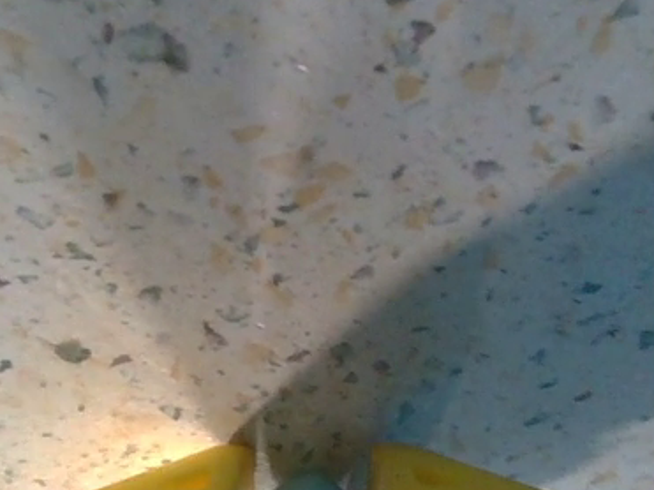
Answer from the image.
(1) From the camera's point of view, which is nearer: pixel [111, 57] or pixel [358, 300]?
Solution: Looks like pixel [111, 57].
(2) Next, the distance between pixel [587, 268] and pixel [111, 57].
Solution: Estimated: 5.6 cm.
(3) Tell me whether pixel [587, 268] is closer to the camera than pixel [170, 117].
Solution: no
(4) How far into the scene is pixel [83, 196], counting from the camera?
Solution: Approximately 6.4 cm.
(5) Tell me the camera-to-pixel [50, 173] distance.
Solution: It's roughly 6.2 cm from the lens.
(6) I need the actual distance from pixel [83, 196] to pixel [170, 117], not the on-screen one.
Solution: 1.2 cm
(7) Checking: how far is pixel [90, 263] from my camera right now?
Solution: I'd estimate 6.8 cm.
